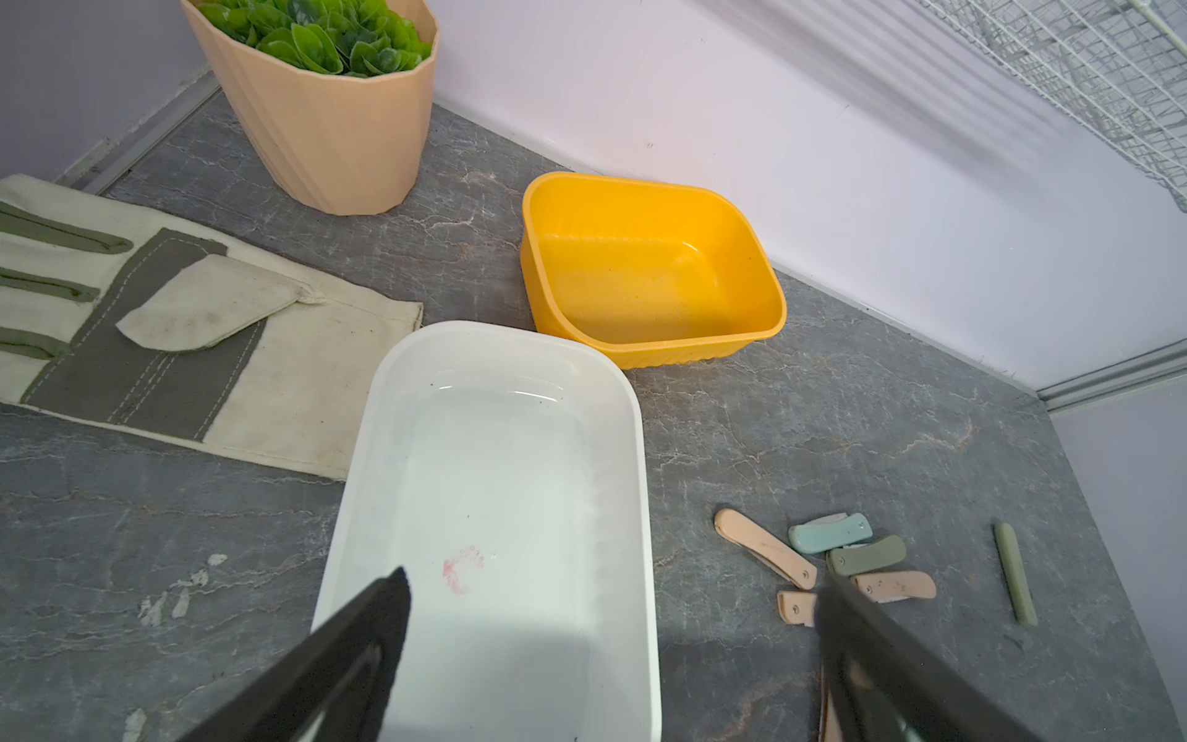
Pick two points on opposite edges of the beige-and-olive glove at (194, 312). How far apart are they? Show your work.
Physical size ≈ 13.2 cm
Edges: (161, 440), (216, 230)
Size in the image = sqrt((216 - 161)^2 + (440 - 230)^2) = 217 px
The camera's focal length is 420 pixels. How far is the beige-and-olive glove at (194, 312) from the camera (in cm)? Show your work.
Depth = focal length * physical size / size in the image = 420 * 13.2 / 217 = 25.5 cm
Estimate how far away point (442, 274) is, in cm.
34.7
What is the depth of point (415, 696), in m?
0.229
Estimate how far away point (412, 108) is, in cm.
27.7
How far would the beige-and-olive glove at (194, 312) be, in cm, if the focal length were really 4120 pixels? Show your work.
Depth = focal length * physical size / size in the image = 4120 * 13.2 / 217 = 250.6 cm
